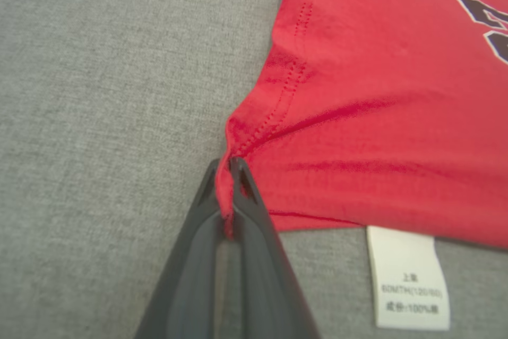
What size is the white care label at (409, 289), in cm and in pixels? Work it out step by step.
Actual span: about 3.3 cm
Edge pixels: (404, 232), (414, 329)
Span in the image = sqrt((414 - 404)^2 + (329 - 232)^2) = 98 px
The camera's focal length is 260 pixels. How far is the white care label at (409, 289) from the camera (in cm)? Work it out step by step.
Distance from the camera = focal length * actual span / span in the image = 260 * 3.3 / 98 = 8.8 cm
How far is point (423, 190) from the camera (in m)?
0.105
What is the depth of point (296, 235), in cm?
9.2
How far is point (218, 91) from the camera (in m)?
0.114
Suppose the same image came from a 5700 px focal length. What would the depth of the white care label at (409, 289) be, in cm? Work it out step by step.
Distance from the camera = focal length * actual span / span in the image = 5700 * 3.3 / 98 = 191.9 cm
